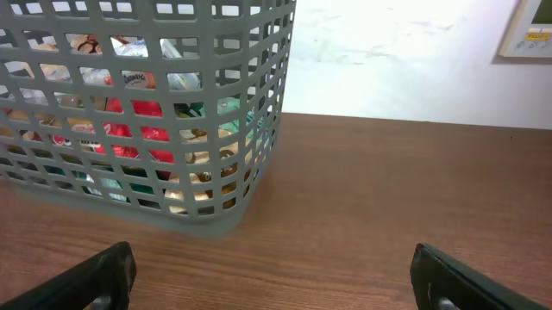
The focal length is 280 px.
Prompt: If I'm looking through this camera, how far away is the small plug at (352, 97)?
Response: I can't see the small plug here.

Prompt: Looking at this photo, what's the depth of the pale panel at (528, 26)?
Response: Depth: 48.4 centimetres.

